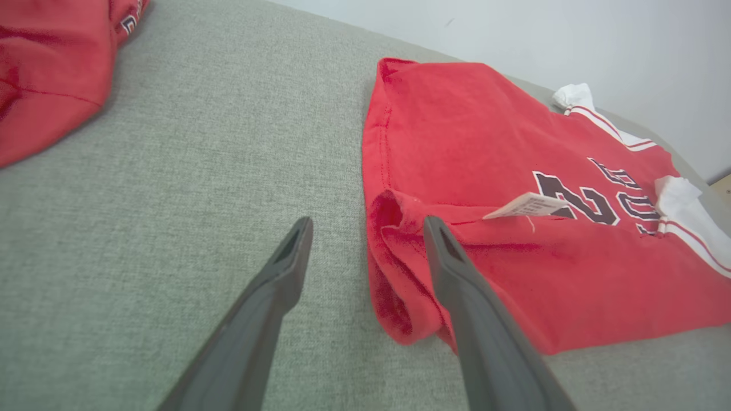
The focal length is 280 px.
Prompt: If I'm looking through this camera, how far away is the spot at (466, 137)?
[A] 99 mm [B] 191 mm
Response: B

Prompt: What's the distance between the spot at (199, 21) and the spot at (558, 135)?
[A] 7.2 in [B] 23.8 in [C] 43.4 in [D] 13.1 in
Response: D

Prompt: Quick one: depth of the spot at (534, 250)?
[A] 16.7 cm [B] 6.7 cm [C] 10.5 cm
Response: A

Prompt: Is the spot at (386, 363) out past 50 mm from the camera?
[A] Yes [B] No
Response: A

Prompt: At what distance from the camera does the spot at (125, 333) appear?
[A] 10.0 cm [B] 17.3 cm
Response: A

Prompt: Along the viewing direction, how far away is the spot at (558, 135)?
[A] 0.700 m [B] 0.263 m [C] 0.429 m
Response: B

